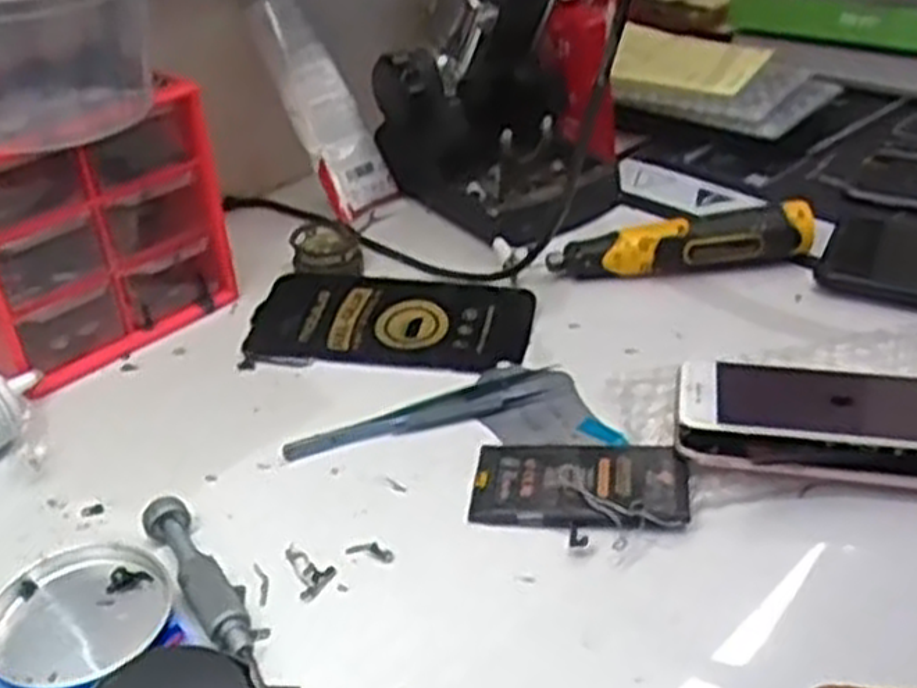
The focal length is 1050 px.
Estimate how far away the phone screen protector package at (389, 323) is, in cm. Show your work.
Edge pixels: (252, 316), (532, 331)
Physical size across the line of sight ≈ 14.6 cm
Apparent size = √((532 - 252)² + (331 - 316)²) = 280 px
Distance = focal length × physical size / apparent size = 1050 × 14.6 / 280 = 54.8 cm
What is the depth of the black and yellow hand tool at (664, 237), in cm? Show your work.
Edge pixels: (547, 269), (815, 225)
Physical size across the line of sight ≈ 14.7 cm
Apparent size = √((815 - 547)² + (269 - 225)²) = 272 px
Distance = focal length × physical size / apparent size = 1050 × 14.7 / 272 = 56.7 cm
